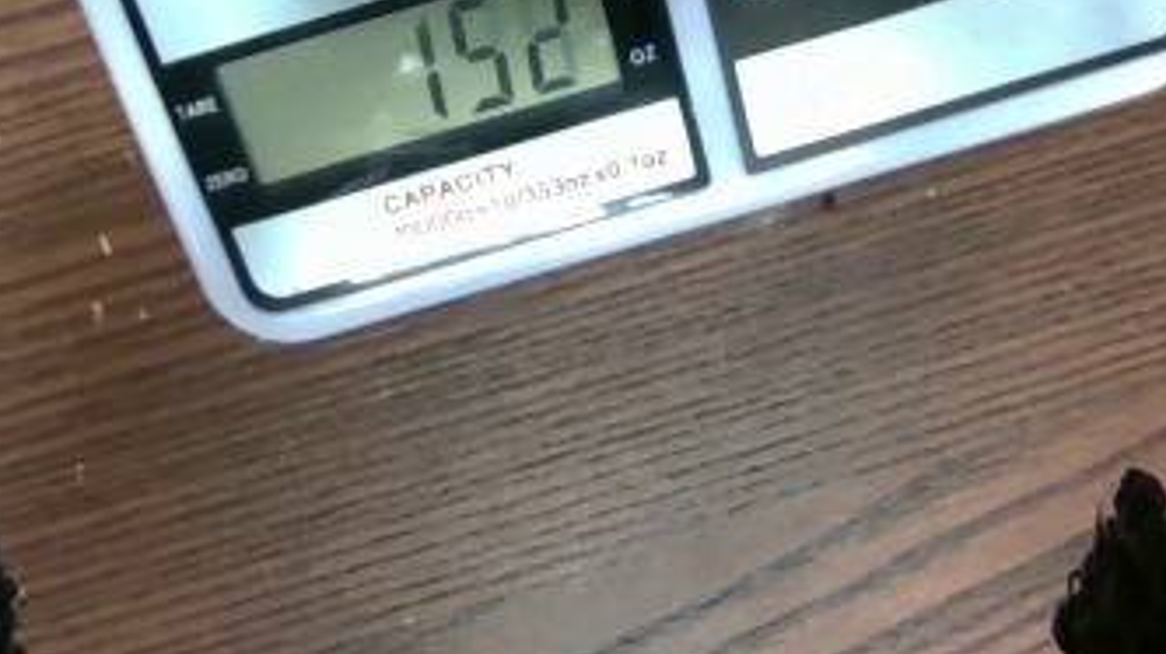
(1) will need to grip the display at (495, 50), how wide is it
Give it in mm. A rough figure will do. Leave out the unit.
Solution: 17
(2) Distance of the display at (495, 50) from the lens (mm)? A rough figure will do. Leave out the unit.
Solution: 155
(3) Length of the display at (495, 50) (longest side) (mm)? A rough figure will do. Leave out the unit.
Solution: 52
